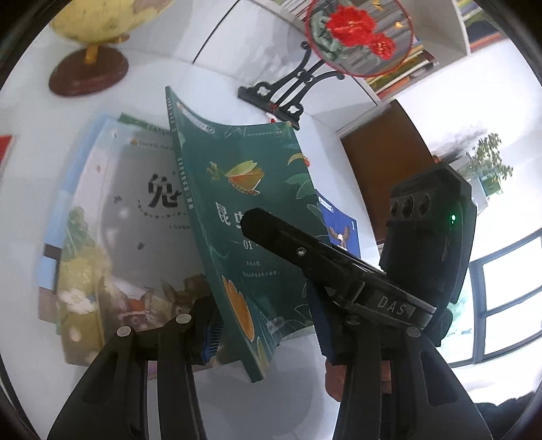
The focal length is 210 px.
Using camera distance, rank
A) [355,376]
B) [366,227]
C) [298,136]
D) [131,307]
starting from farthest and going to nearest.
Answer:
[366,227], [298,136], [131,307], [355,376]

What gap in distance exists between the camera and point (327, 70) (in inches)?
13.62

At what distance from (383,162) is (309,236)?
1.775ft

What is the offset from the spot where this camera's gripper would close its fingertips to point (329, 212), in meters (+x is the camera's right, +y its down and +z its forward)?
(0.112, -0.059, 0.239)

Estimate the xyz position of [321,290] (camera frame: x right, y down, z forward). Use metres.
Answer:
(0.027, 0.033, 0.100)

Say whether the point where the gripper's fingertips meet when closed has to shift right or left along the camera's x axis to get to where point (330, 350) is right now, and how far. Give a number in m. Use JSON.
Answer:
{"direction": "right", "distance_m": 0.023}

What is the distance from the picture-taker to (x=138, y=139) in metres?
0.164

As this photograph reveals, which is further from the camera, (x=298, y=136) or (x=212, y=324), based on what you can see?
(x=298, y=136)

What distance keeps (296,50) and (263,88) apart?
0.114m

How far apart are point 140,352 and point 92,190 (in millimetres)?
139

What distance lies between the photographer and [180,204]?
0.178 metres

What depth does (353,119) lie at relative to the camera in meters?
0.548

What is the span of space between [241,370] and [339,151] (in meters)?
0.583

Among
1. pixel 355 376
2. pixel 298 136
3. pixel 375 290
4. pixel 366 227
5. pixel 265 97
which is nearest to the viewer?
pixel 355 376

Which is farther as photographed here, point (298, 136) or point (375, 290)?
point (298, 136)

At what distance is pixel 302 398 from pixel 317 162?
43.7 cm

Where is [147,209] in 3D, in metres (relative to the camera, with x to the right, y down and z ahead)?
(-0.102, -0.013, 0.155)

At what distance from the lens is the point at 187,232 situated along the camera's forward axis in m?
0.171

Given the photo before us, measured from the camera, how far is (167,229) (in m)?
0.162

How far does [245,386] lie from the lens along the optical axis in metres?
0.173

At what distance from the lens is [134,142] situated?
160 millimetres

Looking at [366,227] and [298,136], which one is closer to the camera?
[298,136]

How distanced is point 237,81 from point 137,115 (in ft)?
0.835

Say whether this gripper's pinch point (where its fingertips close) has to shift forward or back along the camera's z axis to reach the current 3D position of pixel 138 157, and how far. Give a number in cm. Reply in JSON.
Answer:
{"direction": "forward", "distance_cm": 2.9}

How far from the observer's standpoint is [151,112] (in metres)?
0.213

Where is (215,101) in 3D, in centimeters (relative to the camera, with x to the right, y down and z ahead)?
(-8.9, -20.9, 29.9)

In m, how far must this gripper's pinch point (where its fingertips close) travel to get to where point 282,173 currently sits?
0.120
